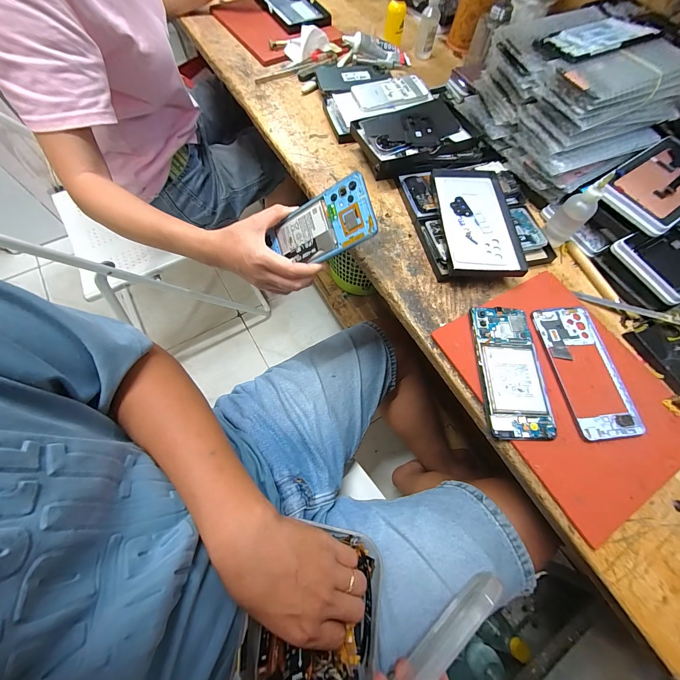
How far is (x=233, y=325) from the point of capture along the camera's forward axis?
112.5 centimetres

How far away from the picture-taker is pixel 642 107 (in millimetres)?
379

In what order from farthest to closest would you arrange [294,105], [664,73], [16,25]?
[294,105] > [664,73] > [16,25]

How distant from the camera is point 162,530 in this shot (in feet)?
0.854

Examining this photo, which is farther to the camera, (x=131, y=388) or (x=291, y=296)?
(x=291, y=296)

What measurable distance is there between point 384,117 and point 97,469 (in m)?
0.569

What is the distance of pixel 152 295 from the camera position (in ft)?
3.555

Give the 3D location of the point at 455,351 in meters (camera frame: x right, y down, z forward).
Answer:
(0.136, 0.014, 0.357)

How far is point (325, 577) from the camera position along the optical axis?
273mm

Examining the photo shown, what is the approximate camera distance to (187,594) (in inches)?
9.58

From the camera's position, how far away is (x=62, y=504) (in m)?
0.194

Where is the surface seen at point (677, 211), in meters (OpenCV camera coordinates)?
(0.409, -0.156, 0.365)

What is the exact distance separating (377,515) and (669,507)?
305 millimetres

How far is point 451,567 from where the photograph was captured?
1.123ft

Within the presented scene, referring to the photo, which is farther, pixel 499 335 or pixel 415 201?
pixel 415 201

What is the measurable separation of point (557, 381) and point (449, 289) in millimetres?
164

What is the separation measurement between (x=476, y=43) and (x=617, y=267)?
1.645 ft

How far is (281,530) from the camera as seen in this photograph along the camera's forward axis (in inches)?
10.73

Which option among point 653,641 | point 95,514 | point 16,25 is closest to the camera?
point 95,514

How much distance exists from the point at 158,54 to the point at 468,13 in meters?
0.562

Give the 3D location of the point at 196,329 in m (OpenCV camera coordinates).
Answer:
(-0.525, -0.039, 1.102)

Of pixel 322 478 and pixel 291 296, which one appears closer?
pixel 322 478

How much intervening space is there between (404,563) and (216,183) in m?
0.801
